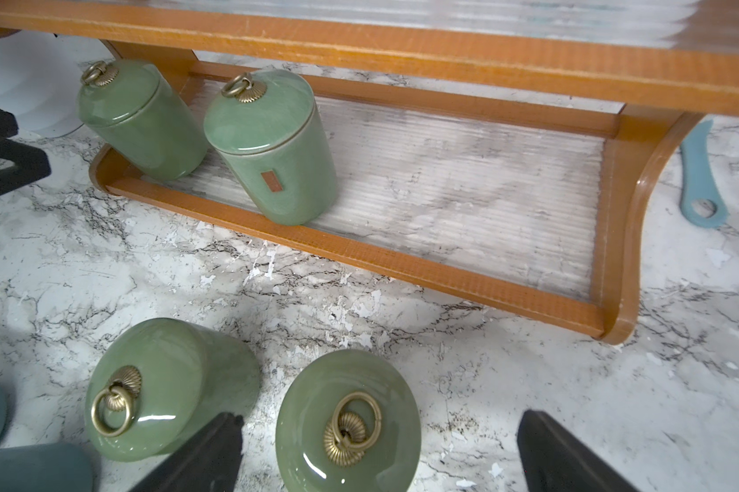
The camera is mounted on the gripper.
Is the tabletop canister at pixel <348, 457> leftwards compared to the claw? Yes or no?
Yes
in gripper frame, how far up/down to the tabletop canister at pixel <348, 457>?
Down 4.3 centimeters.
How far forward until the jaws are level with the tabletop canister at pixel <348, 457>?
Approx. 1.9 centimeters.
